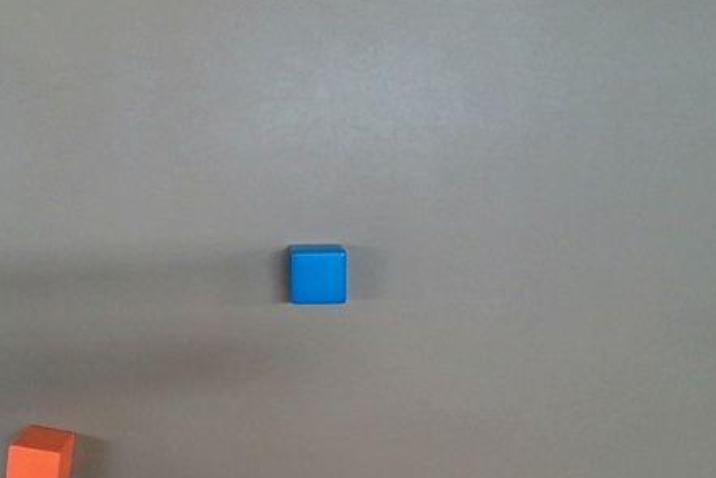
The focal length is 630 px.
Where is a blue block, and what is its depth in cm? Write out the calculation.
Pixel: (316, 264)
Endpoints: (318, 245), (318, 303)
Size in pixels = 303 - 245 = 58 px
Actual size ~ 5.3 cm
Distance = focal length * actual size / size in pixels = 630 * 5.3 / 58 = 57.6 cm
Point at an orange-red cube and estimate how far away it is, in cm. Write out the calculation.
Pixel: (42, 451)
Endpoints: (9, 457), (70, 466)
Size in pixels = sqrt((70 - 9)**2 + (466 - 457)**2) = 62 px
Actual size ~ 5.7 cm
Distance = focal length * actual size / size in pixels = 630 * 5.7 / 62 = 57.9 cm
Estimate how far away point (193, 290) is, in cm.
61.6
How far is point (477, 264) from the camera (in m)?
0.612
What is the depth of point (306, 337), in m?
0.624
